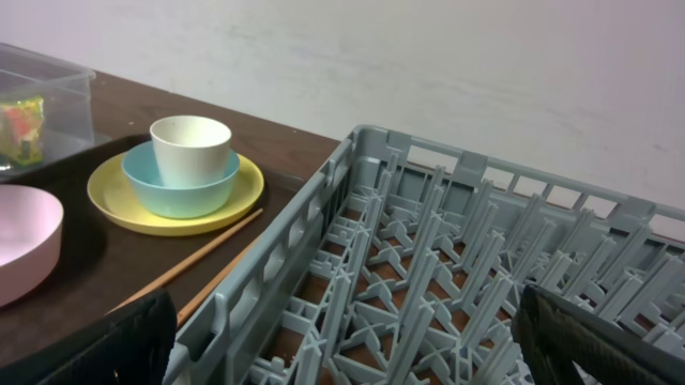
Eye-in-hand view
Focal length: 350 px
What's the distance to the spot at pixel (650, 241) from the camera position? Report lengths in centimeters. 38.7 cm
Answer this for the image: the spot at pixel (541, 77) closer to the camera than the spot at pixel (33, 104)? True or false? false
What depth does the camera see the spot at pixel (409, 68) at? Report lengths in centimeters. 54.6 cm
How far is the spot at pixel (441, 312) from where the picture was taken? Report lengths in centimeters. 30.4 cm
